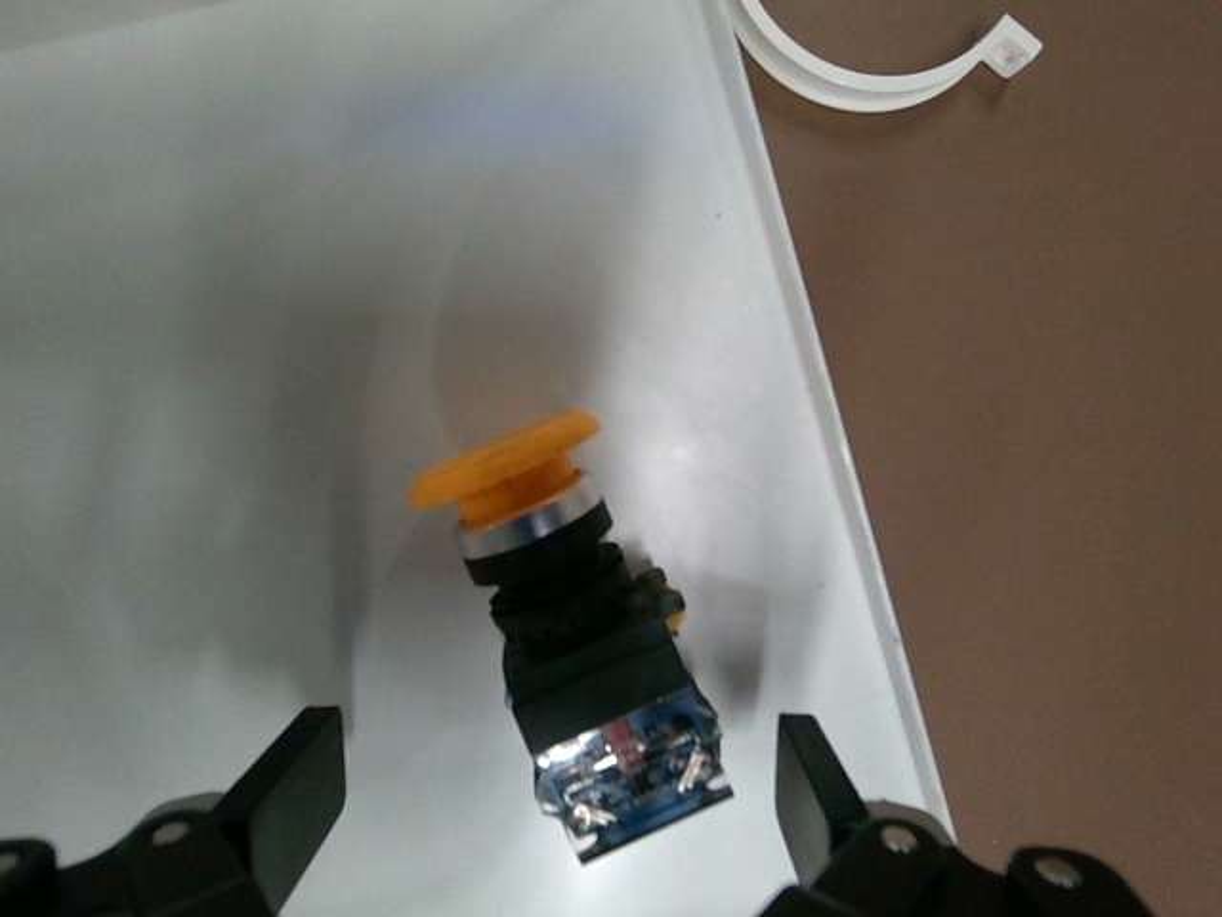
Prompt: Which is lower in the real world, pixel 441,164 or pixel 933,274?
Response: Pixel 933,274.

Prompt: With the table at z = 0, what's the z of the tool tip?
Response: ~21.2 centimetres.

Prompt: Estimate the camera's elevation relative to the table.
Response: ~37.3 centimetres.

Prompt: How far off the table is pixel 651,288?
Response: ~21.1 centimetres.

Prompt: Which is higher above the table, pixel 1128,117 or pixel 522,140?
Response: Pixel 522,140.

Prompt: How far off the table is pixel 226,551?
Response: ~21.4 centimetres.

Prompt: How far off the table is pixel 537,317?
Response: ~21.1 centimetres.

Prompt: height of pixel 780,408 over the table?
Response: ~20.9 centimetres.

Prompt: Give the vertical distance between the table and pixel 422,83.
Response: ~21.3 centimetres.

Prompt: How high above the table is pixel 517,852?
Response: ~21.3 centimetres.

